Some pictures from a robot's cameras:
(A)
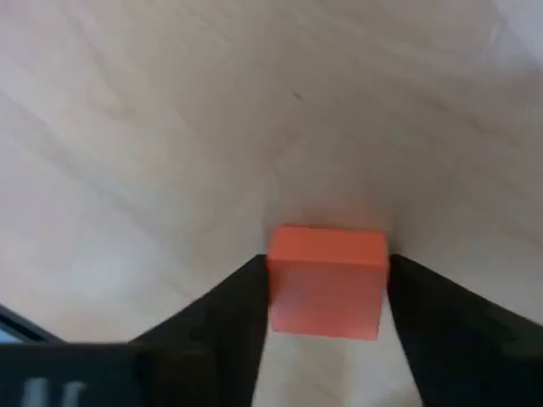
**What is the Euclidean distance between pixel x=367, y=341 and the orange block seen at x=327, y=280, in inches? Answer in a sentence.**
The distance is about 1.4 inches.

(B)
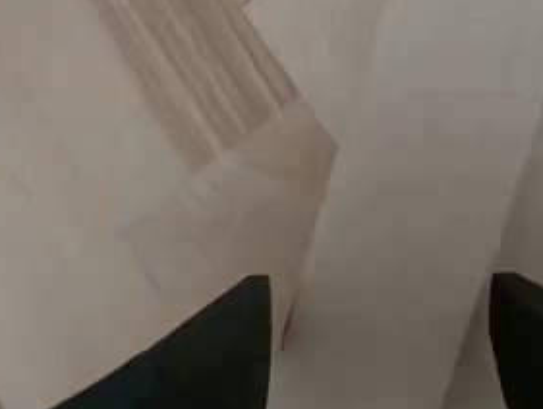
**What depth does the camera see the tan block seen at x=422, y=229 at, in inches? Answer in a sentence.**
That's 4.4 inches.

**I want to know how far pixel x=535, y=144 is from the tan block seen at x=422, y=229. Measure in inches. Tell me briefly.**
1.0 inches

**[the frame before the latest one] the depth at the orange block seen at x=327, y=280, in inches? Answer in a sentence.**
That's 3.6 inches.

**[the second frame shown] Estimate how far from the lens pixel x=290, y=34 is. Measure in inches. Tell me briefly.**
Maybe 4.7 inches.

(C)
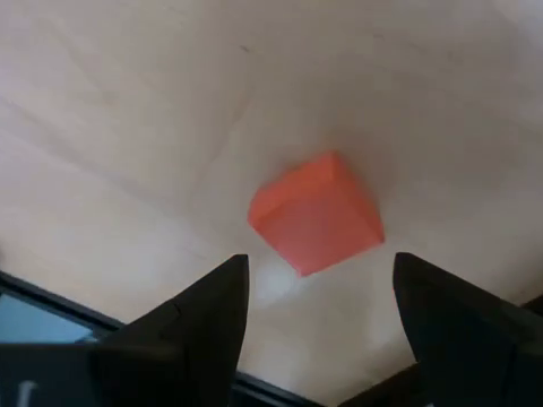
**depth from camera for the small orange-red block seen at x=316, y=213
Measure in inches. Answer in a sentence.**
The camera is 4.1 inches from the small orange-red block seen at x=316, y=213.

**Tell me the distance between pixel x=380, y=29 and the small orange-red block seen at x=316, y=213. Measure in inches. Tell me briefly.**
Close to 2.0 inches.

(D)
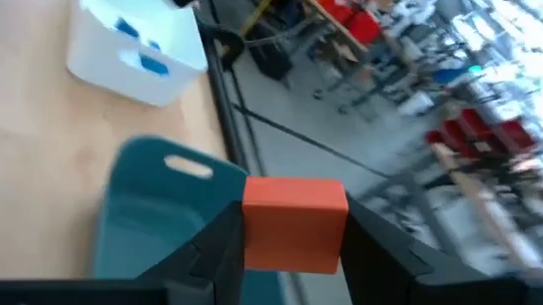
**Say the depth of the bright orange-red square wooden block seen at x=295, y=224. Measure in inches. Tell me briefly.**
Depth: 3.7 inches.

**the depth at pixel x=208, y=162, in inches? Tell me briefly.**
About 11.6 inches from the camera.

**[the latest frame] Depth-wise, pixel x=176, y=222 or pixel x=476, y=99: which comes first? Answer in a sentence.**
The nearer one is pixel x=176, y=222.

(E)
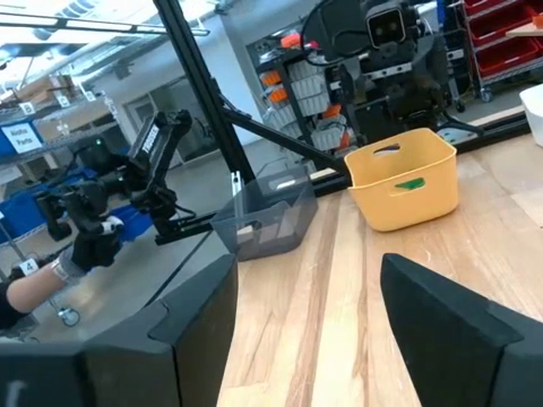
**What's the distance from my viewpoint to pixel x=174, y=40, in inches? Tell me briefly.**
Close to 26.5 inches.

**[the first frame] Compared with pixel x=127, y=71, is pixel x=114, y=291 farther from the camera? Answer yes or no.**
yes

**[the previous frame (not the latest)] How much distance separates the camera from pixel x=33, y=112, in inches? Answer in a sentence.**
It's about 10.9 inches away.

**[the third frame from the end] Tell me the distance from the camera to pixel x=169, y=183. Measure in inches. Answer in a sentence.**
I'd estimate 4.8 inches.

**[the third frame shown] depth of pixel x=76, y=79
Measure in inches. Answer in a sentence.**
That's 4.1 inches.

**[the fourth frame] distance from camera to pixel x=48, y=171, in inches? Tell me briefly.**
10.1 inches or so.

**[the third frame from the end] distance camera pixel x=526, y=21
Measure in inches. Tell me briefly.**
3.1 inches or so.

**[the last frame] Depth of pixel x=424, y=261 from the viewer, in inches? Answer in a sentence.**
It's roughly 16.1 inches from the lens.

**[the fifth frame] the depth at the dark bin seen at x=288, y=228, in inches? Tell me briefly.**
Depth: 21.9 inches.

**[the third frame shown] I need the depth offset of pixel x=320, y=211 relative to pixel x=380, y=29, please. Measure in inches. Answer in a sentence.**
It's 0.8 inches farther away.

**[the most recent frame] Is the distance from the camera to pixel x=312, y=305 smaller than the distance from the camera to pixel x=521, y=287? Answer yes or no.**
no

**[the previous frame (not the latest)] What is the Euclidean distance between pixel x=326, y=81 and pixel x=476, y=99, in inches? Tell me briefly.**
Approximately 79.7 inches.

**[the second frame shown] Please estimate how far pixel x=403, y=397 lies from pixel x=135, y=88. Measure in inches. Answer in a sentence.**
I get 3.1 inches.

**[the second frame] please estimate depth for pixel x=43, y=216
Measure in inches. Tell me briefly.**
Depth: 5.4 inches.

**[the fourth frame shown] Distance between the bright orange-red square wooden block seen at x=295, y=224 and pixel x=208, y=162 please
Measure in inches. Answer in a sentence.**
The distance is about 8.3 inches.

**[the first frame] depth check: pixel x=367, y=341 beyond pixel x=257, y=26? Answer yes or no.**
yes

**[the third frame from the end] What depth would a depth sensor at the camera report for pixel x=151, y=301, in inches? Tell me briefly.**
Around 6.5 inches.

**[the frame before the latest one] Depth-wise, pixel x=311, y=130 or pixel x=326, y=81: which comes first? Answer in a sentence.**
Pixel x=311, y=130 is closer to the camera.

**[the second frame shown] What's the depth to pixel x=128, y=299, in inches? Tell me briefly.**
Estimated at 5.2 inches.

